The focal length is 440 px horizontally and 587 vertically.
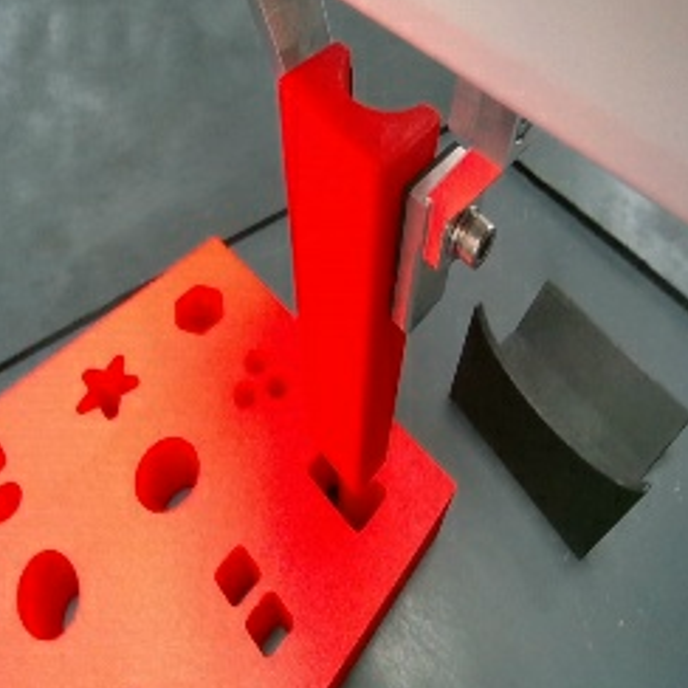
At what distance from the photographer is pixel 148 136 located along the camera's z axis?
1.220ft

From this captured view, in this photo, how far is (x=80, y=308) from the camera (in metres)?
0.357

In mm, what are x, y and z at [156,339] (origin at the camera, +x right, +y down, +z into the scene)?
(-126, -2, 295)

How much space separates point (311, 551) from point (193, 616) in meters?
0.062

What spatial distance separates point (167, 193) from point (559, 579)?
1.224 feet

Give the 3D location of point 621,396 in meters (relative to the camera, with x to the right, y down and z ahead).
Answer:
(0.202, 0.028, 0.322)

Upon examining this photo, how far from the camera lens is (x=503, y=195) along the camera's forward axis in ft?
1.538

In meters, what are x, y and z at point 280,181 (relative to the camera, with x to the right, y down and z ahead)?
(-0.062, -0.118, 0.428)

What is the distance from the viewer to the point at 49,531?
23.0 cm

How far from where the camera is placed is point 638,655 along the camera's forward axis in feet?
0.854

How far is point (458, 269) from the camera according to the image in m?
0.412

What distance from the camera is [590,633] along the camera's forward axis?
26.5 centimetres

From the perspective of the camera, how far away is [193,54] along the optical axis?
0.384 m

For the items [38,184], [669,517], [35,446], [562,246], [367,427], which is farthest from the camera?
[562,246]

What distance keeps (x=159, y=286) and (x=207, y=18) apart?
0.199 meters

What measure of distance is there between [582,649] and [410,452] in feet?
0.437

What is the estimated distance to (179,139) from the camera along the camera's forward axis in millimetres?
383

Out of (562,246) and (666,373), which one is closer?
(666,373)

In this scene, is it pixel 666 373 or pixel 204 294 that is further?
pixel 666 373

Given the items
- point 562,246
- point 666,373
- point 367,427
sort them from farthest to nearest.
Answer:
1. point 562,246
2. point 666,373
3. point 367,427

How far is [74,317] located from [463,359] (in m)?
0.309

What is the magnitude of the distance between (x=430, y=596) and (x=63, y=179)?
359 millimetres

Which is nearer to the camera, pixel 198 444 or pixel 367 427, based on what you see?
pixel 367 427
